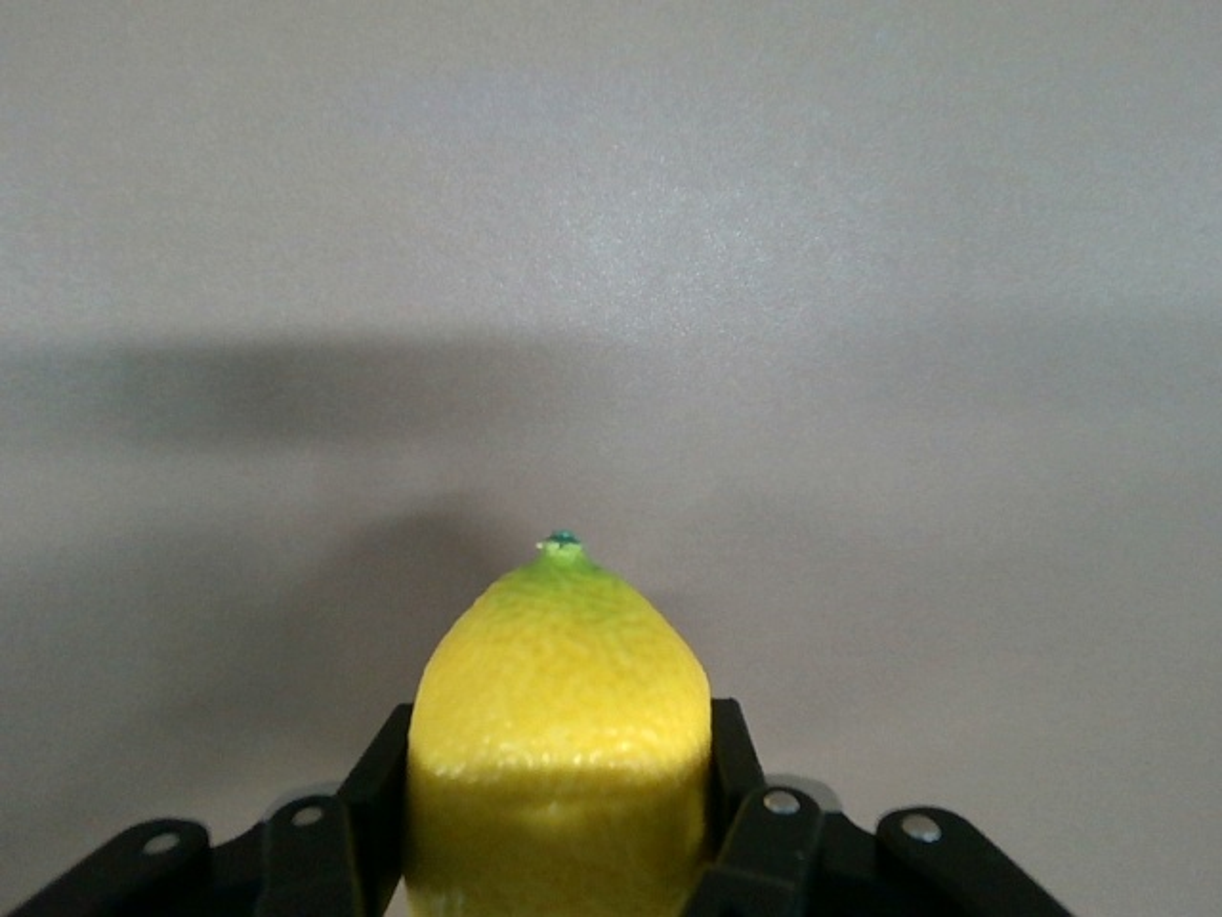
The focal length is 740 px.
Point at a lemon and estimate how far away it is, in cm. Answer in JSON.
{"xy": [558, 736], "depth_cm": 11.0}
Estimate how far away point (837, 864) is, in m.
0.10
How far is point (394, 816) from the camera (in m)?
0.13
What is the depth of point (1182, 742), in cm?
26.7
